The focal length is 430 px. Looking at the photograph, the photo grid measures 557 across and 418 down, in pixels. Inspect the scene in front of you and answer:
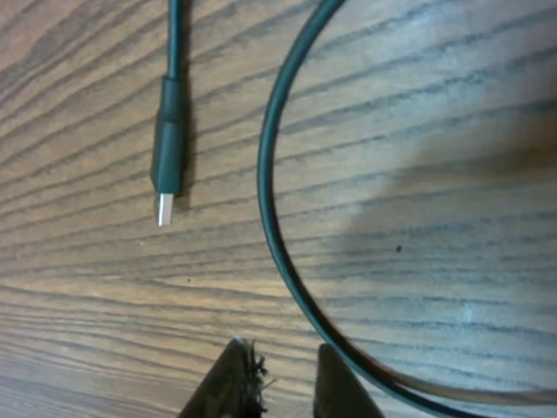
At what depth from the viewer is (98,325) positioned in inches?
8.47

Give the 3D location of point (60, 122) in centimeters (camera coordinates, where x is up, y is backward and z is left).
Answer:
(3.5, -17.5, 8.8)

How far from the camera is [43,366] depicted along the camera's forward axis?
0.261 metres

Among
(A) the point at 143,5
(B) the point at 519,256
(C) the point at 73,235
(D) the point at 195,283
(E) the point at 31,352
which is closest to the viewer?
(B) the point at 519,256

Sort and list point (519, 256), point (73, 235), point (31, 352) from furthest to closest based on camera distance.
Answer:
point (31, 352), point (73, 235), point (519, 256)

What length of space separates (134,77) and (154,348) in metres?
0.121

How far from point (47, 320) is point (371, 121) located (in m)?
0.212

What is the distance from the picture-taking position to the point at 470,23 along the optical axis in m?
0.097

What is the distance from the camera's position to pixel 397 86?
0.359 ft

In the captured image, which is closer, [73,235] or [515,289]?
[515,289]

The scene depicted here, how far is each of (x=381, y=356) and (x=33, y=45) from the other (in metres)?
0.172

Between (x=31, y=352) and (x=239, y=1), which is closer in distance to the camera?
(x=239, y=1)

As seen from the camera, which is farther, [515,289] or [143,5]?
[143,5]

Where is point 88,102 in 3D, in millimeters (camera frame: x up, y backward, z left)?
(40, -164, 72)

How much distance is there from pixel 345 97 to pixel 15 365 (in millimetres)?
278

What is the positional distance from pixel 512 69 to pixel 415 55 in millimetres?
22

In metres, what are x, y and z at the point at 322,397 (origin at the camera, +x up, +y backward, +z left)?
(-0.032, -0.074, -0.008)

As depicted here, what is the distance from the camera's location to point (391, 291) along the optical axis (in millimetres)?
132

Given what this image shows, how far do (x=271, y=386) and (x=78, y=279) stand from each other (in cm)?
10.6

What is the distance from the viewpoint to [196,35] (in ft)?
0.431

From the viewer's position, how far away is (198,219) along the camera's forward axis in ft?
0.519

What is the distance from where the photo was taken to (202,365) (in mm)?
188

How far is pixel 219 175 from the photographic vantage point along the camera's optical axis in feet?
0.482
